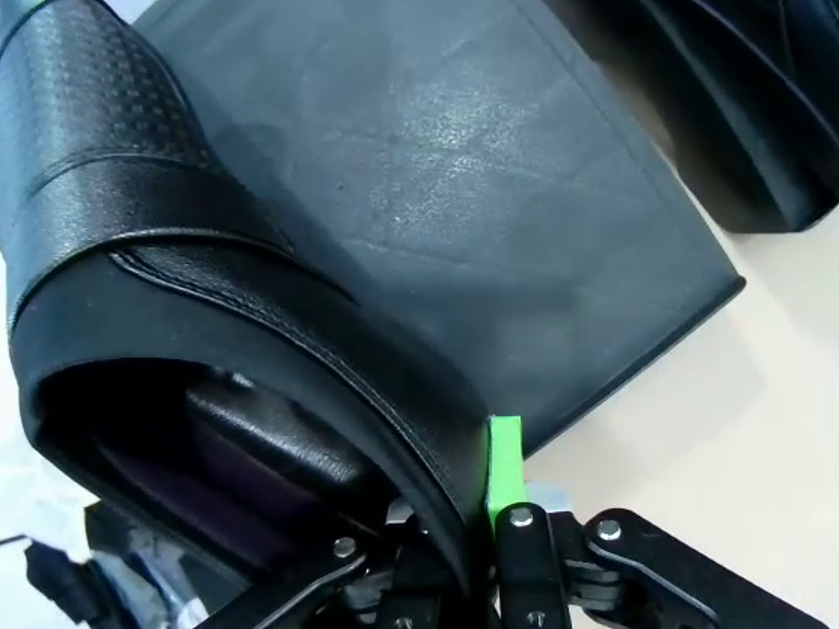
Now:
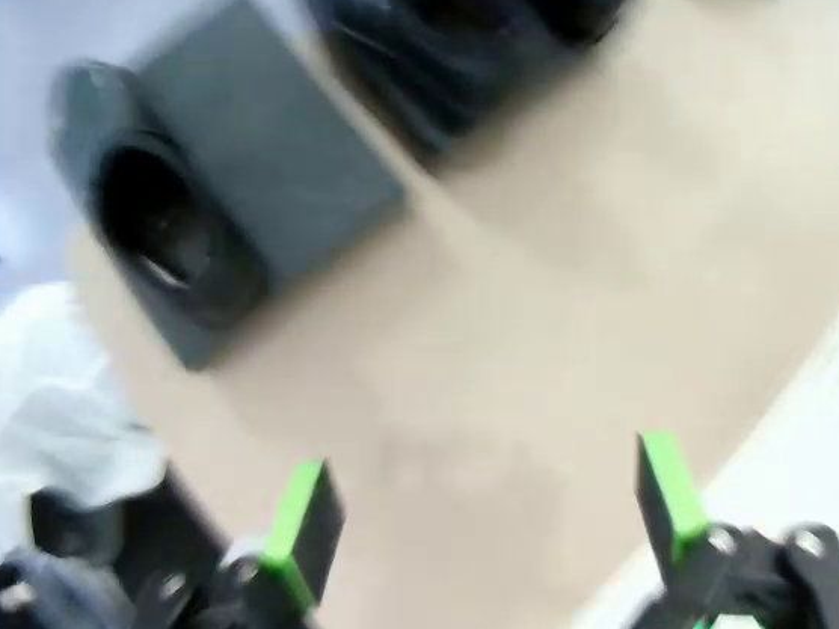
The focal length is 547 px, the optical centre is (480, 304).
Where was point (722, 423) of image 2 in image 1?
out of view
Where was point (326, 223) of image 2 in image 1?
[617, 359]
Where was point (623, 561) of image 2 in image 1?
out of view
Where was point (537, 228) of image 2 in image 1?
out of view
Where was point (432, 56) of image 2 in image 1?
out of view
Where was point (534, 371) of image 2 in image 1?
[832, 543]
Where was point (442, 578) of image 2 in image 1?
out of view
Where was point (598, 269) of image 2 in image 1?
out of view
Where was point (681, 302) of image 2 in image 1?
out of view
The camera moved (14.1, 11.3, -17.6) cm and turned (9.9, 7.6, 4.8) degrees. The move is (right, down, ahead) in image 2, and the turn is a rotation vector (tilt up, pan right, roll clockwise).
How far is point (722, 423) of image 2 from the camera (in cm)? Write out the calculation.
In image 1: out of view, so can't triangulate
Estimated depth ≈ 41.4 cm
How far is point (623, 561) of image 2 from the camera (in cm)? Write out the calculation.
In image 1: out of view, so can't triangulate
Estimated depth ≈ 39.0 cm
